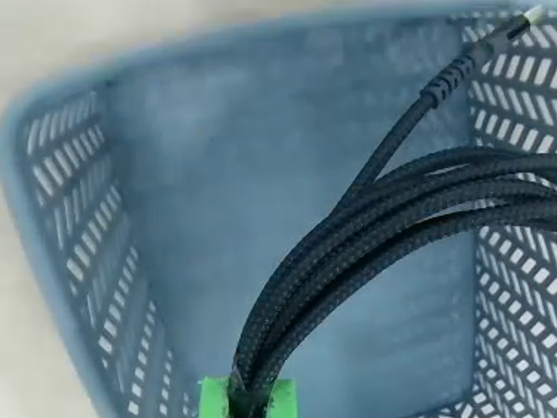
From where the picture was taken, the point at (34, 36) is about 261 mm away.
The distance from the camera to the point at (89, 143) comes out to 248 mm.
Looking through the camera, the point at (233, 289) is about 322 mm away.
Along the camera's viewing axis, the point at (205, 189) is 299 mm out.
The distance from the camera to the point at (272, 253) comes out to 317 mm.
